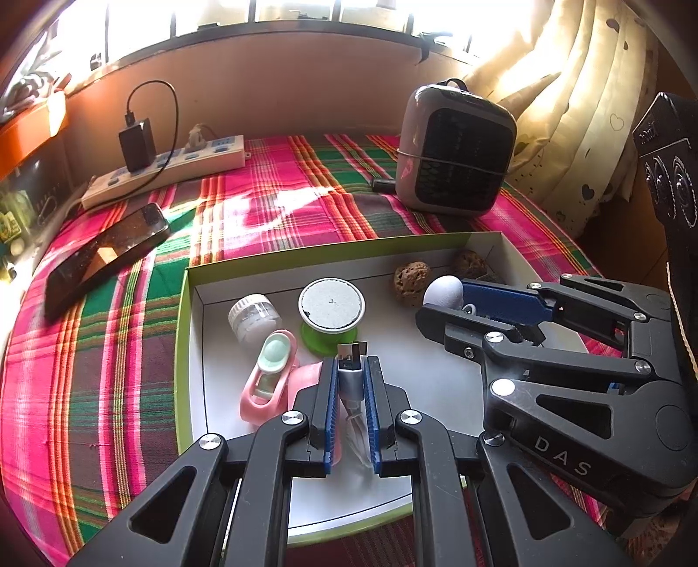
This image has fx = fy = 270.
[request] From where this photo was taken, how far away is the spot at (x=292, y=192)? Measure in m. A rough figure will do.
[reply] 0.26 m
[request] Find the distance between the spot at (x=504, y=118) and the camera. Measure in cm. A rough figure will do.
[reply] 18 cm
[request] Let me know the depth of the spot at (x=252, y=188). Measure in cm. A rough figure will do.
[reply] 26 cm
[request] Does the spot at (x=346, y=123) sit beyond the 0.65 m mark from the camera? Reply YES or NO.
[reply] NO
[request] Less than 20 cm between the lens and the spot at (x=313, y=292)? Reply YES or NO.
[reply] YES
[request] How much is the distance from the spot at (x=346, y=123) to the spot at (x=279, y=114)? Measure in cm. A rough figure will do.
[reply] 12 cm
